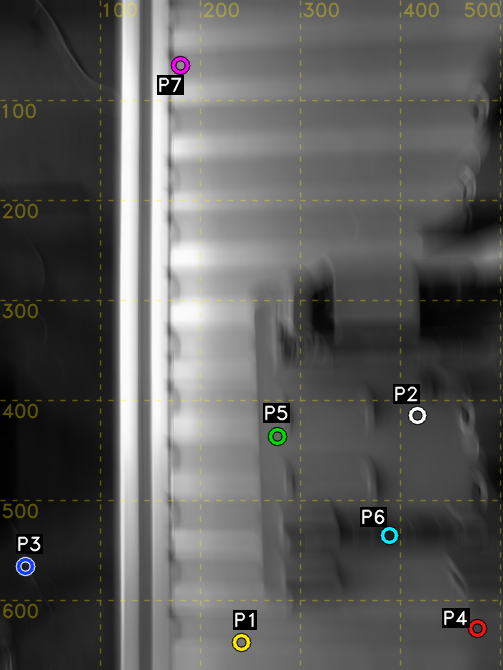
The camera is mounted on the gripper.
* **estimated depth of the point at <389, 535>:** 24.9cm
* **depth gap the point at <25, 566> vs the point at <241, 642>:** 85.3cm
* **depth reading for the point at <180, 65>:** 29.6cm
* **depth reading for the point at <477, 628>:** 27.1cm
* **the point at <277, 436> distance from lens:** 27.2cm
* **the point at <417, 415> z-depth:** 26.8cm
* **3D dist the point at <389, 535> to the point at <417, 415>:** 7.6cm
